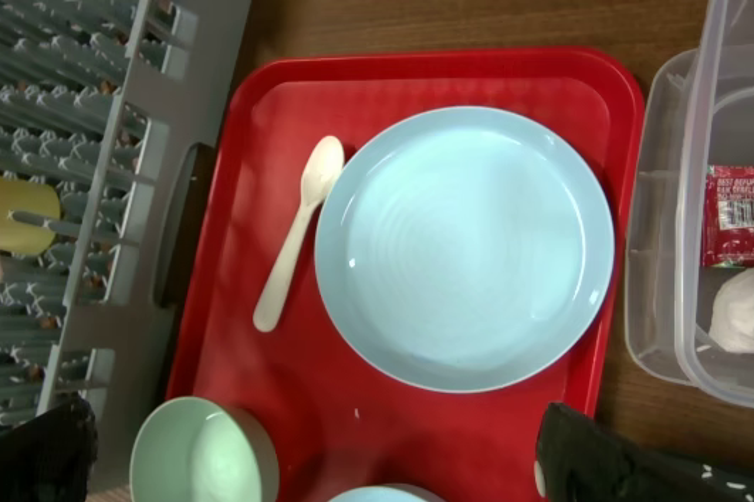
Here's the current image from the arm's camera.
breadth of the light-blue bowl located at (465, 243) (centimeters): 18.4
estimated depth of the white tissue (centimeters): 22.0
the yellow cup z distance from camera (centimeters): 41.3
